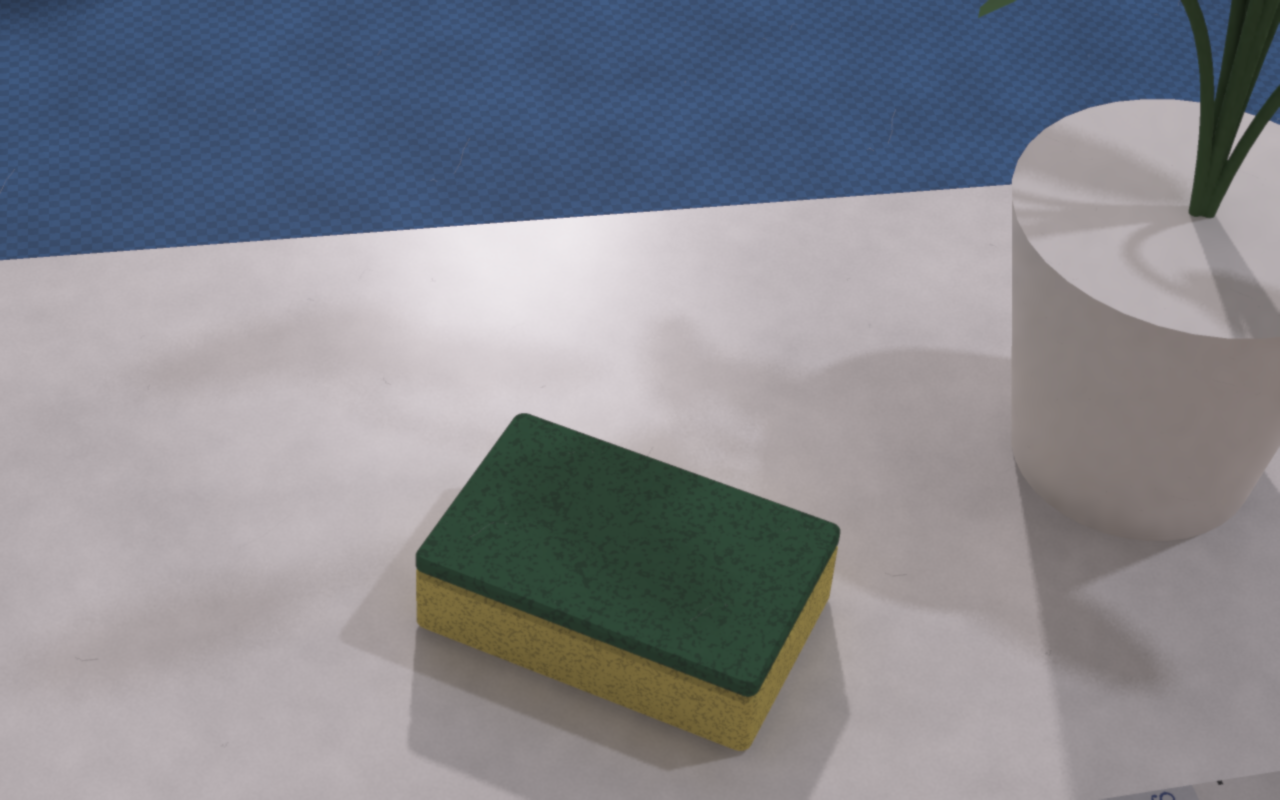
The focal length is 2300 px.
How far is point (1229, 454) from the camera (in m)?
0.684
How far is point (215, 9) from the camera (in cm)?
202.4
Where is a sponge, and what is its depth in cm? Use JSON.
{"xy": [627, 578], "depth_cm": 65.2}
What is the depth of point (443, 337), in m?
0.767
